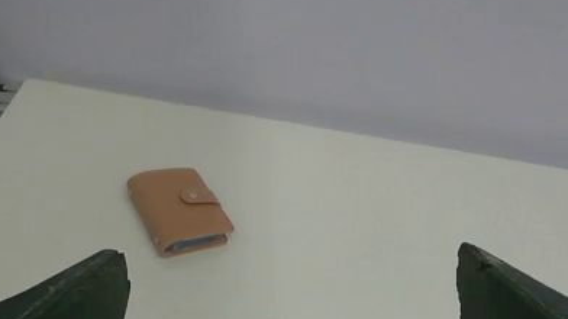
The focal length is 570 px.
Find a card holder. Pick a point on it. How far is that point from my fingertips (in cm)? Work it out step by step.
Where the fingertips would meet: at (289, 261), depth ≈ 14.9 cm
Card holder: at (180, 210), depth ≈ 56.2 cm
Forward = object depth - fingertip depth = 56.2 - 14.9 = 41.3 cm
Right of the fingertips ≈ -10.5 cm
Down from the fingertips ≈ 0.4 cm
Straight-line distance = √(forward² + right² + down²) = √(41.3² + (-10.5)² + 0.4²) = 42.6 cm
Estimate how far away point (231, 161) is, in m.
0.679
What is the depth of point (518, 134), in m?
0.828
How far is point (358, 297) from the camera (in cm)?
55.3
